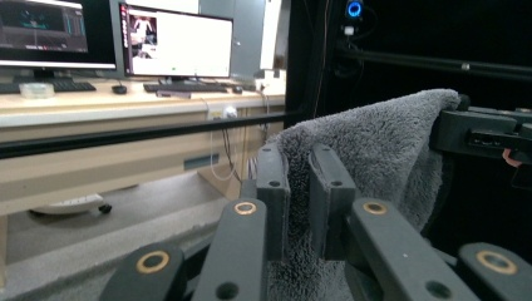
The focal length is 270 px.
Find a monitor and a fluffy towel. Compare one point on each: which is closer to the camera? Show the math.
Monitor: at (176, 43), depth ~ 151.5 cm
Fluffy towel: at (378, 134), depth ~ 14.5 cm
Comparison: 14.5 < 151.5
Answer: fluffy towel
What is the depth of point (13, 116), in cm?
91.3
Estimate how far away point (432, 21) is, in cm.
105.6
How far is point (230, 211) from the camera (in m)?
0.071
